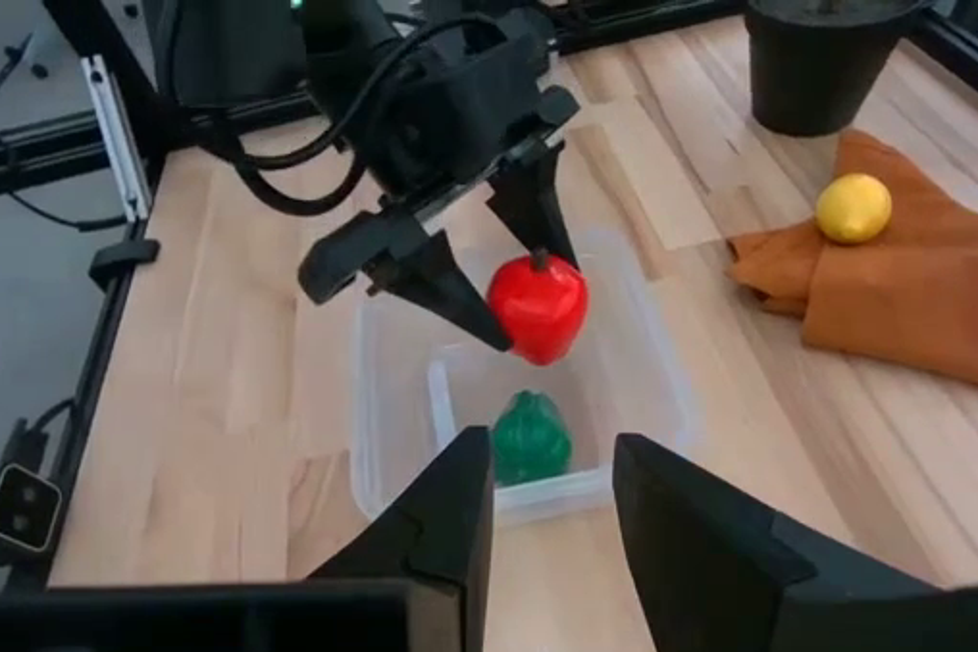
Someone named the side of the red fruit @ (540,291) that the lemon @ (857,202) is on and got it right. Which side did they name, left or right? Right.
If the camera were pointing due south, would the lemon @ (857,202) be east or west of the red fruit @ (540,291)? West.
